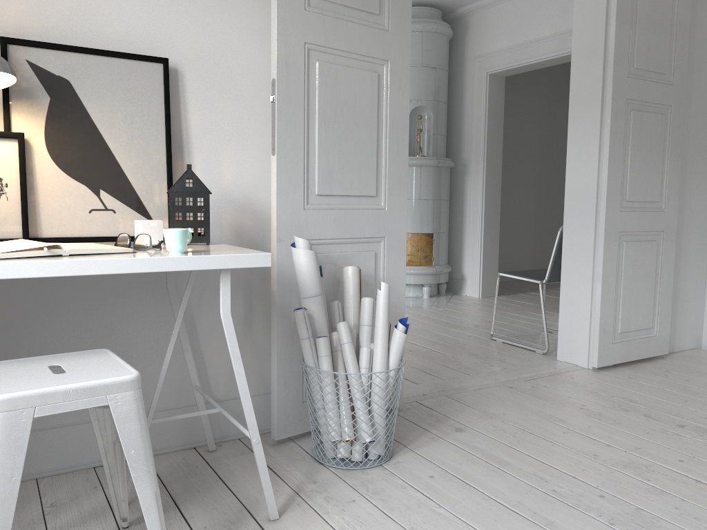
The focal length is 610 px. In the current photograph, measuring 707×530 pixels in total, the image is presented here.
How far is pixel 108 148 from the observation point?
1.98 m

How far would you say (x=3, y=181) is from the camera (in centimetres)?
180

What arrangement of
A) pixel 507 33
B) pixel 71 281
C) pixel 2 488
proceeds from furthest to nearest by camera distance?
pixel 507 33
pixel 71 281
pixel 2 488

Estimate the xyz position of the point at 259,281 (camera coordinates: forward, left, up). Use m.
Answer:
(2.36, 0.36, -0.07)

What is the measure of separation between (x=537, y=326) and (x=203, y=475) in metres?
3.22

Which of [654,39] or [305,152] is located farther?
[654,39]

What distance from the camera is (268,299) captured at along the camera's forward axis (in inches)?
94.1

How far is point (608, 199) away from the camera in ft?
10.8

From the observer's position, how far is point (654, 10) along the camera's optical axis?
3.35 metres

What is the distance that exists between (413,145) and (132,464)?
4.90 meters

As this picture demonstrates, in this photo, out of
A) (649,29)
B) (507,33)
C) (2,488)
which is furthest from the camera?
(507,33)

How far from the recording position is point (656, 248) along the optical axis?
140 inches

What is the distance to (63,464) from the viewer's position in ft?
6.76

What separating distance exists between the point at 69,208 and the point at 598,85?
273 cm

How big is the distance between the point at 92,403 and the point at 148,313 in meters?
0.88

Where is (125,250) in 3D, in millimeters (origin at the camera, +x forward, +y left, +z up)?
(1578, 588, 33)

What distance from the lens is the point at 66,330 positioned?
2.03 metres

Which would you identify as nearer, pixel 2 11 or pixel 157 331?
pixel 2 11

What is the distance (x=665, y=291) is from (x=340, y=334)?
237 cm

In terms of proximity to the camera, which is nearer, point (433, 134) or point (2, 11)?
point (2, 11)

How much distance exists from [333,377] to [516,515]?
728 millimetres

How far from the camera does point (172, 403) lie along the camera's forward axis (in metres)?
2.23

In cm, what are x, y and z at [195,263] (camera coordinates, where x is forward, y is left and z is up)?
(154, 40, 0)
